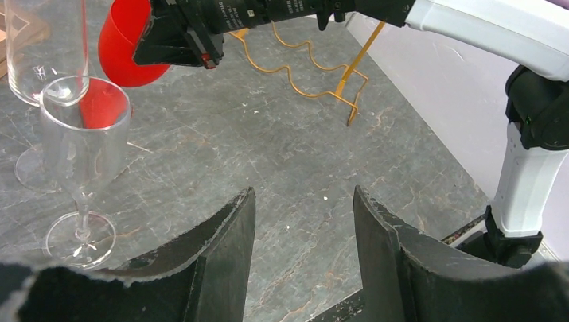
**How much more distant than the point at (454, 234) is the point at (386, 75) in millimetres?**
368 millimeters

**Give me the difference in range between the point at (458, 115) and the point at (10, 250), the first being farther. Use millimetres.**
515 millimeters

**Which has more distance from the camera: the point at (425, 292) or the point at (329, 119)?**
the point at (329, 119)

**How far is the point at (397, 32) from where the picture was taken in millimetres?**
975 millimeters

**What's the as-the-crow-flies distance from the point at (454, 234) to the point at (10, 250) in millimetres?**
680 millimeters

